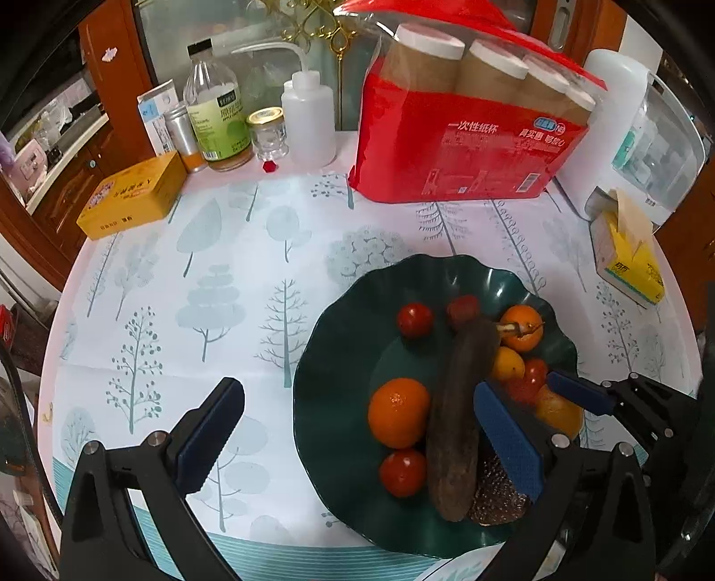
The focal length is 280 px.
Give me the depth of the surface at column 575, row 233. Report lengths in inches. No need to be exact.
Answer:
12 inches
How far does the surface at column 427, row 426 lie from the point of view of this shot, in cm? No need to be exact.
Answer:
16 centimeters
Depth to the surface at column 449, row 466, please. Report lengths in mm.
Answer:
134 millimeters
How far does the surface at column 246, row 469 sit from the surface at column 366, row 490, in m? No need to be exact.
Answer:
0.09 meters
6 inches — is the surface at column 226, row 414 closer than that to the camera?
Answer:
yes
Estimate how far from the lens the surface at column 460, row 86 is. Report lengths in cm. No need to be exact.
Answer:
16 centimeters
